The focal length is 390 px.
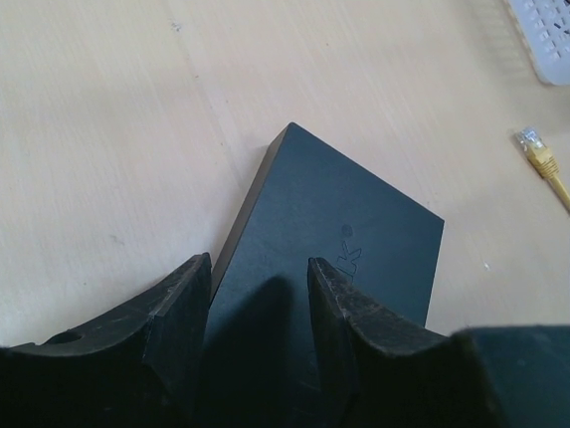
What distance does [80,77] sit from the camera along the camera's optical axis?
166 millimetres

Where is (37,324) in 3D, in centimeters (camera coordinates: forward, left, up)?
(13.3, 8.7, -3.9)

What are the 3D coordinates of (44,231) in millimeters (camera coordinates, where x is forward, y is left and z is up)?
(142, 90, -7)

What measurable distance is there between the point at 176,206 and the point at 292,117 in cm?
8.3

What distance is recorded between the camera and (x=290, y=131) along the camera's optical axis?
170 mm

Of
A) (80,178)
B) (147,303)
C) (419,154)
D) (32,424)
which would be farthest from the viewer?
(419,154)

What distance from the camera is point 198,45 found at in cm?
19.8

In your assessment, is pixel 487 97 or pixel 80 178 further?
pixel 487 97

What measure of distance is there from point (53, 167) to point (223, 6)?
0.127m

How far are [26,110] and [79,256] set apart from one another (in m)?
0.063

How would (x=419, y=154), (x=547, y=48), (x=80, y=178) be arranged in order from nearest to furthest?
1. (x=80, y=178)
2. (x=419, y=154)
3. (x=547, y=48)

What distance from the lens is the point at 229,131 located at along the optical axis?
19.1cm

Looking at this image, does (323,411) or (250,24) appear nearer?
(323,411)

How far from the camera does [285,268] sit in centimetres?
15.1

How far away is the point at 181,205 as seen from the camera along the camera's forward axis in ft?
0.556

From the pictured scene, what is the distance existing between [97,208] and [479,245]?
0.729 ft

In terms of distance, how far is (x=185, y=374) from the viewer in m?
0.109

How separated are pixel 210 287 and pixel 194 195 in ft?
0.152

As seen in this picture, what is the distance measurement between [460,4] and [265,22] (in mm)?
197

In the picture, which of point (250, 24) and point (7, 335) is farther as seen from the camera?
point (250, 24)

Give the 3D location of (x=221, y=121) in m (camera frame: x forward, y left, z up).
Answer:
(0.191, 0.031, 0.045)

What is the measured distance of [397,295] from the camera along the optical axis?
17.3 centimetres

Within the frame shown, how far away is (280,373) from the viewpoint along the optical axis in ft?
0.459
